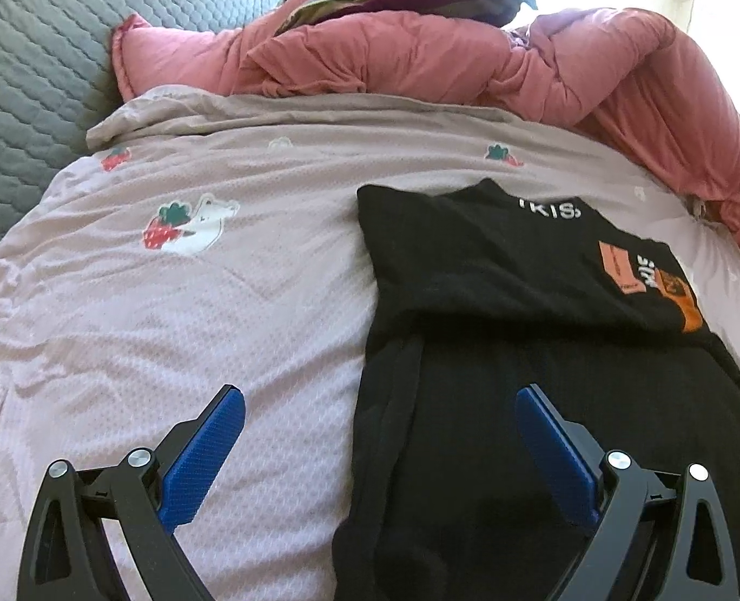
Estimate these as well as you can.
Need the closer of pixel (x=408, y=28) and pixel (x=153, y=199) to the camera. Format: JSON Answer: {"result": "pixel (x=153, y=199)"}
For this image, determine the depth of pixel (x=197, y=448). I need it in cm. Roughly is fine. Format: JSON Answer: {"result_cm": 8}
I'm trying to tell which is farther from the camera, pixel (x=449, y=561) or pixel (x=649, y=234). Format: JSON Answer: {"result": "pixel (x=649, y=234)"}
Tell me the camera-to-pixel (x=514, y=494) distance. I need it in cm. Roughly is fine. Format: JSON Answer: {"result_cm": 12}
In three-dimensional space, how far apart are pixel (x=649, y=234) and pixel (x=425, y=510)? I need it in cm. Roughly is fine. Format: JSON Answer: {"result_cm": 48}
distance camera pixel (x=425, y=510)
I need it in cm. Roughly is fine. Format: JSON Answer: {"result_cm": 11}
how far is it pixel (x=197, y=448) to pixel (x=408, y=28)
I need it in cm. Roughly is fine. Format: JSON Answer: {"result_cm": 63}
